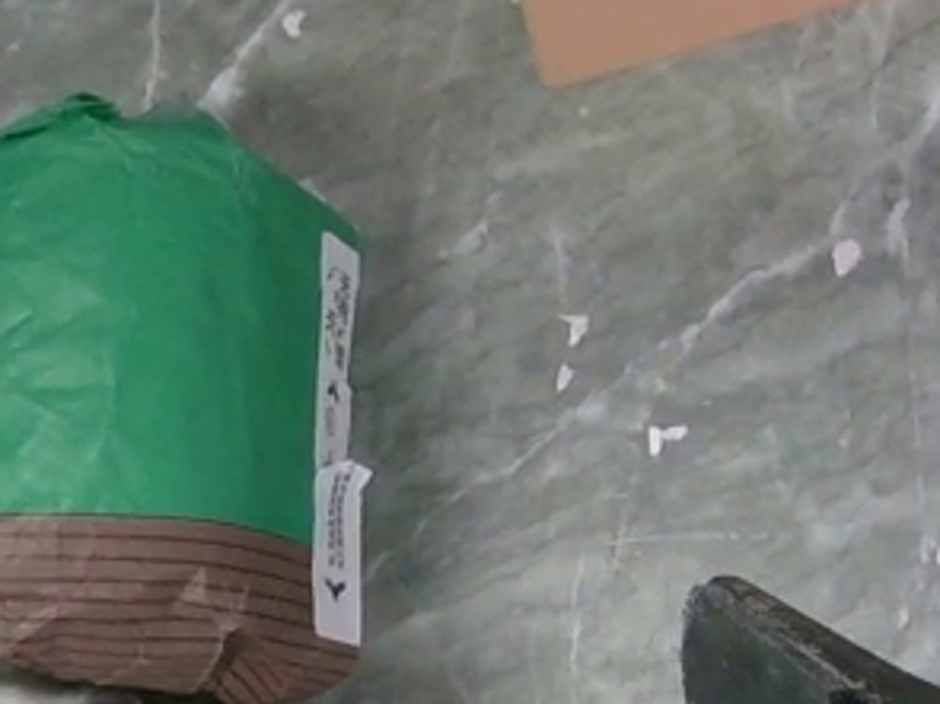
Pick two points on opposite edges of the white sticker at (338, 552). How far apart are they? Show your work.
Physical span ≈ 4.5 cm
Edge pixels: (335, 641), (343, 463)
Span in the image = √((343 − 335)² + (641 − 463)²) = 178 px
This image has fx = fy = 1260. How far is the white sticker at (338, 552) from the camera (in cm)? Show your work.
Depth = focal length × physical span ÷ span in the image = 1260 × 4.5 ÷ 178 = 31.9 cm
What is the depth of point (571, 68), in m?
0.38
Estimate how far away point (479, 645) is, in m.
0.35
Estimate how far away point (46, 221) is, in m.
0.30
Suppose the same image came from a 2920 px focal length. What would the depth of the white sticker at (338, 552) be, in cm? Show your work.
Depth = focal length × physical span ÷ span in the image = 2920 × 4.5 ÷ 178 = 73.8 cm
